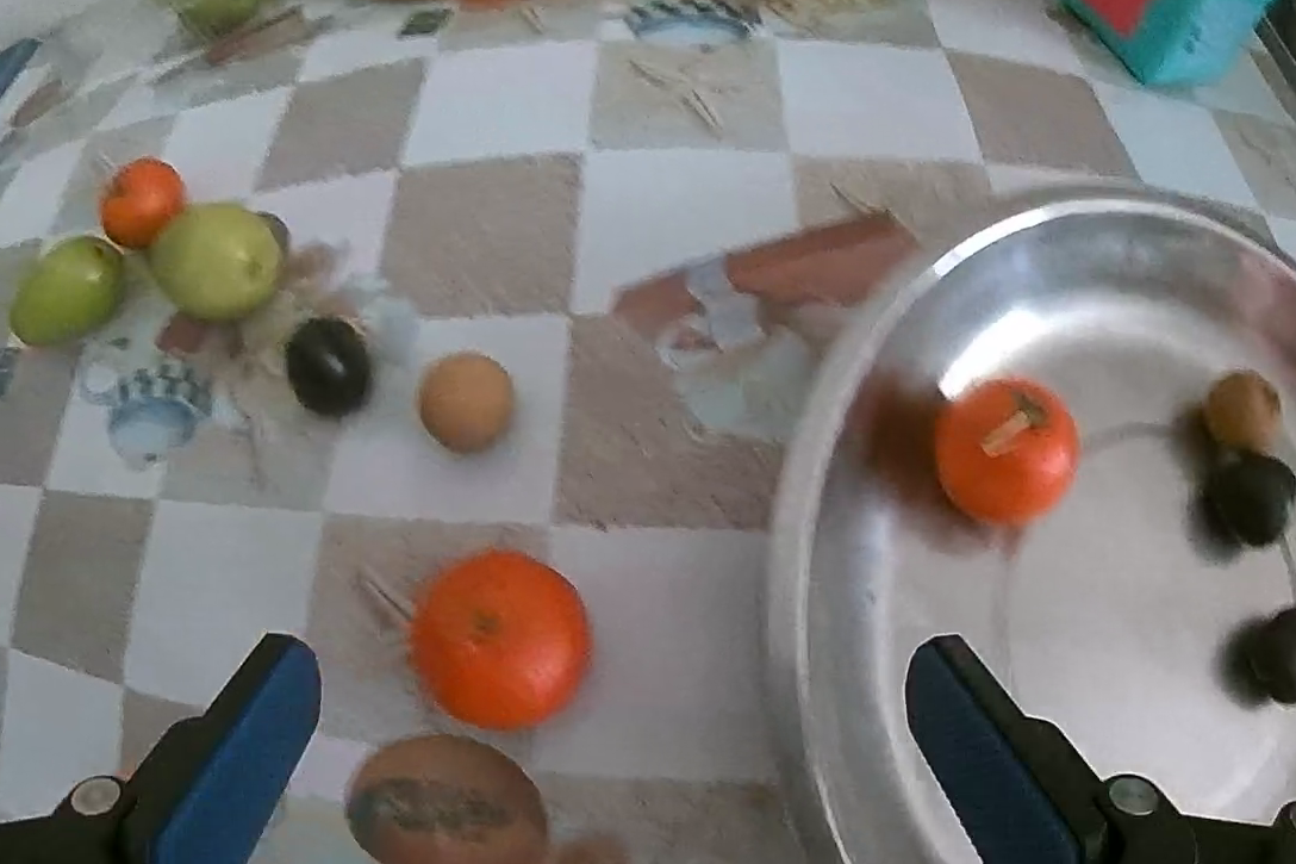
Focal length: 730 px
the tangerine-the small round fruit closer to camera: tangerine
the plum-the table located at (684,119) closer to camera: plum
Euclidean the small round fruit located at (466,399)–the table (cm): 12.6
